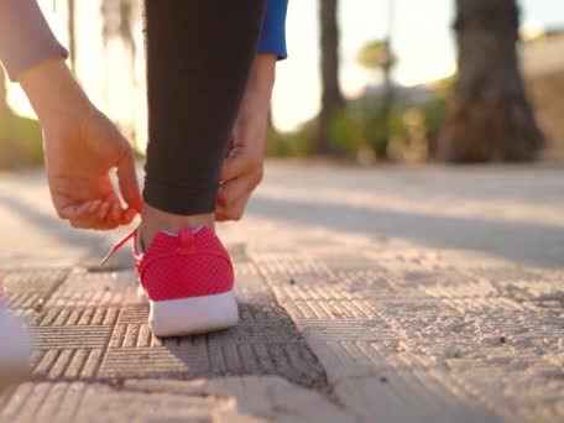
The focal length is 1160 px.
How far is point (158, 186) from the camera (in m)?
0.98
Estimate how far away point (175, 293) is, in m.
0.97
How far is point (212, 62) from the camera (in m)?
0.92
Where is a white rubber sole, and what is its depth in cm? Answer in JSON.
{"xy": [193, 314], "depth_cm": 95.6}
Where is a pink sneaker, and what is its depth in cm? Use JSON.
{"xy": [186, 282], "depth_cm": 97.1}
